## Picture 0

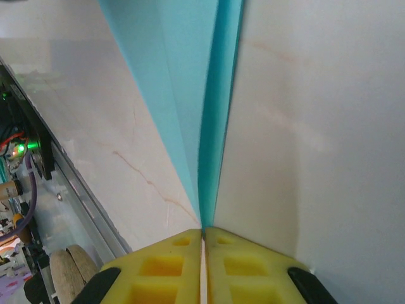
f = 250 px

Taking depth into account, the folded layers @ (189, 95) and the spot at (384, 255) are 6.5cm apart.
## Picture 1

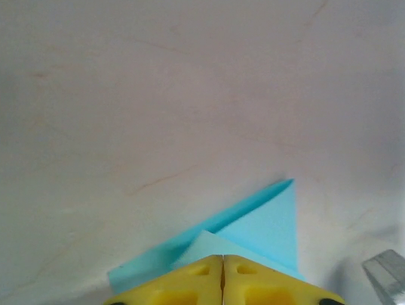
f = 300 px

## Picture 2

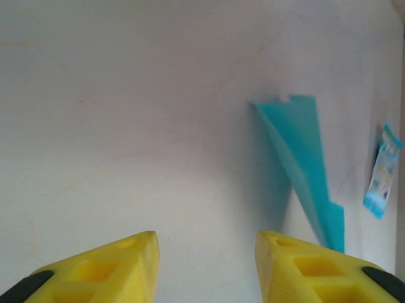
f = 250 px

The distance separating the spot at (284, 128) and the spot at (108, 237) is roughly 19.8cm.
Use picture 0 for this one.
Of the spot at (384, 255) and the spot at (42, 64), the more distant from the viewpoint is the spot at (42, 64).
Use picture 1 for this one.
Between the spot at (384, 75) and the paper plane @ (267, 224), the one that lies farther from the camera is the spot at (384, 75).
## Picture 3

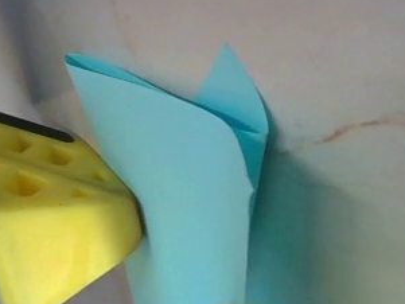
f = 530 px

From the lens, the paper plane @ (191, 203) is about 10.9cm away.
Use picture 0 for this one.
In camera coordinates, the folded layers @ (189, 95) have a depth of 8.1cm.
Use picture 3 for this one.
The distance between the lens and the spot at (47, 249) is 12.7cm.
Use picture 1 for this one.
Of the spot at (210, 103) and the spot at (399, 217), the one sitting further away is the spot at (399, 217).
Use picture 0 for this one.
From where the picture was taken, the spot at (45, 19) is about 16.5cm away.
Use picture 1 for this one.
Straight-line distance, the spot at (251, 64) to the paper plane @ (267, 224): 7.9cm.
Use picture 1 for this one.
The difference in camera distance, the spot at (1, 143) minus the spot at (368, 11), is -10.9cm.
